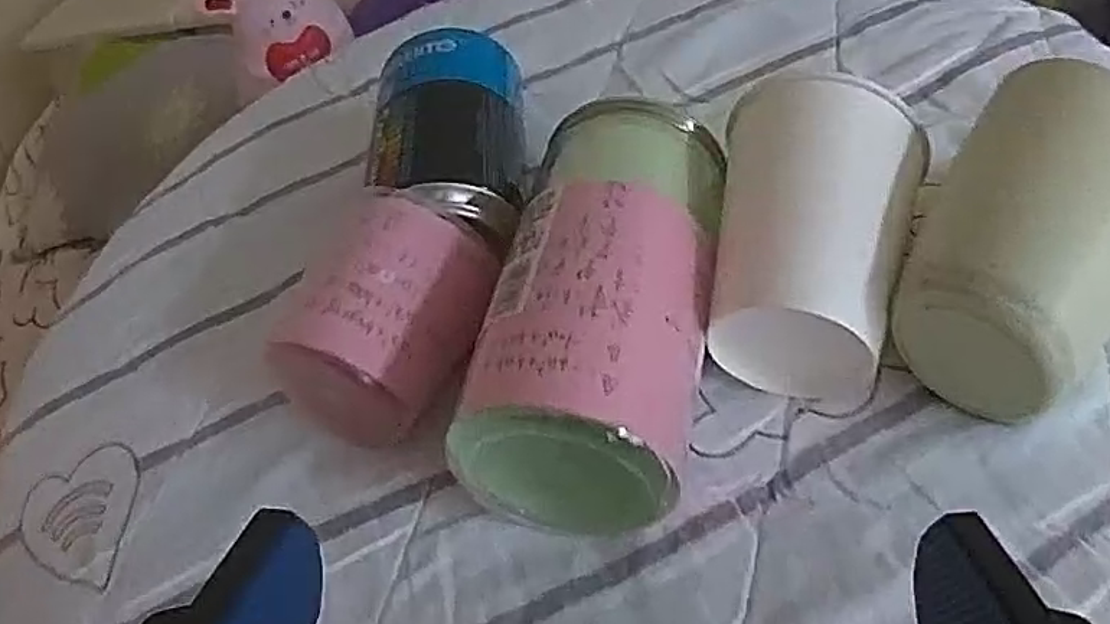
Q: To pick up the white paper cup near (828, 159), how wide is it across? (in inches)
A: About 2.3 in across.
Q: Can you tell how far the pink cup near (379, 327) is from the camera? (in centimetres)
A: The pink cup near (379, 327) sits about 27.4 cm away.
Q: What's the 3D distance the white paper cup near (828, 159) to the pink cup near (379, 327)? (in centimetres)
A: Roughly 14.9 cm in a straight line.
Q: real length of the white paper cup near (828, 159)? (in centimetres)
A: Around 10.6 cm, longest side.
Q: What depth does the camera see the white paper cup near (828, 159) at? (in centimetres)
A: 26.8 cm or so.
